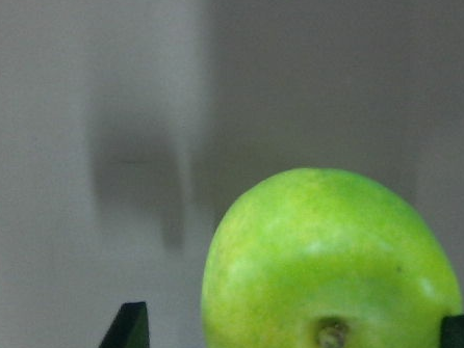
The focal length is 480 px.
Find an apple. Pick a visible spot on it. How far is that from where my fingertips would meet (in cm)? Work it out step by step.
Where the fingertips would meet: pixel (292, 310), depth ≈ 16.0 cm
Apple: pixel (331, 287), depth ≈ 12.7 cm
Ahead = object depth − fingertip depth = 12.7 − 16.0 = -3.3 cm
Right of the fingertips ≈ 0.8 cm
Down from the fingertips ≈ -1.8 cm
Straight-line distance = √(ahead² + right² + down²) = √((-3.3)² + 0.8² + (-1.8)²) = 3.8 cm
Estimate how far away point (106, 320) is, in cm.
19.5
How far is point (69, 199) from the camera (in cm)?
18.5
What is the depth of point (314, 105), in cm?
18.2
